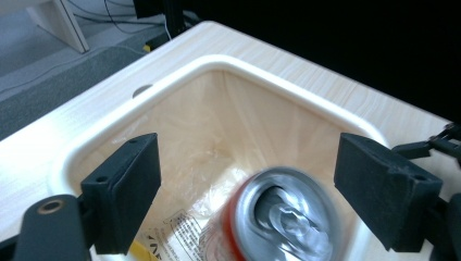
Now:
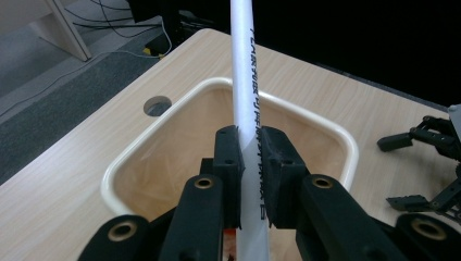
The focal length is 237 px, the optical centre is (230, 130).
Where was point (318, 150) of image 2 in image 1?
[332, 151]
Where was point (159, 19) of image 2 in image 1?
[162, 17]
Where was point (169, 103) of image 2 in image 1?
hidden
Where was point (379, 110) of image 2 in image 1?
[391, 119]
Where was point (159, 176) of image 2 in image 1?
hidden
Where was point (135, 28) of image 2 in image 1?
[137, 25]
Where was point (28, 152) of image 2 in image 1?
hidden
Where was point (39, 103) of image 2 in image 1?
[29, 92]
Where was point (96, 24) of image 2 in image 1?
[97, 17]
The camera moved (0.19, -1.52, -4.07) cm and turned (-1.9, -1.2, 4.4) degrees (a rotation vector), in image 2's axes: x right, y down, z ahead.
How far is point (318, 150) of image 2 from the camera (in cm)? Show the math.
Match in image 1: (332, 151)
Lens distortion: small
With the camera's turn undone = (332, 151) rotated by (1.9, 1.2, -4.4) degrees = (339, 135)
Shift in x = 339 - 318 = 21 px
Pixels from centre = 339 - 230 = 109 px
Depth = (focal length × move right - pixels from centre × move ahead) / shift = (237 × 0.19 - 109 × (-4.07)) / 21 = (45.03 - (-443.63)) / 21 = 488.66 / 21 = 23.3 cm
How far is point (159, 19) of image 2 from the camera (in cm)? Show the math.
Match in image 1: (162, 17)
Lens distortion: small
With the camera's turn undone = (162, 17) rotated by (1.9, 1.2, -4.4) degrees = (157, 13)
Shift in y = 13 - 19 = -6 px, too small to triangulate
Estimated depth ≈ 185.6 cm
